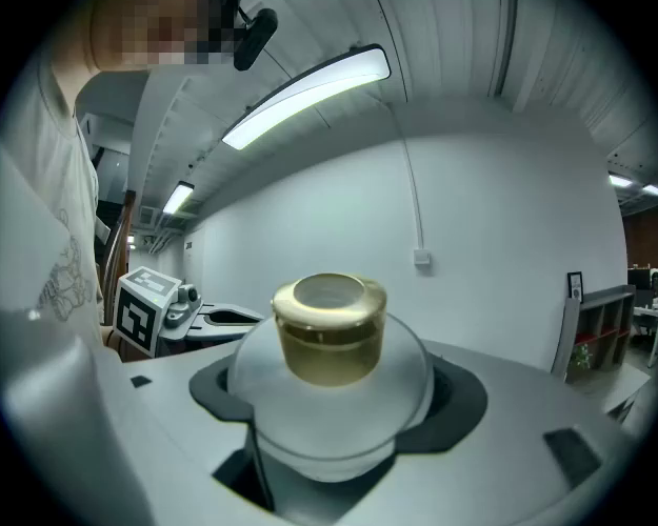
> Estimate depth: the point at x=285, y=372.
6.9cm.
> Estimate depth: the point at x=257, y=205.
154.5cm.
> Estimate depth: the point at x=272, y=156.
150.1cm.
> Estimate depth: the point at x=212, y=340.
14.0cm.
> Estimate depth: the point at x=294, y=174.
131.8cm.
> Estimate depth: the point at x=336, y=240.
109.0cm.
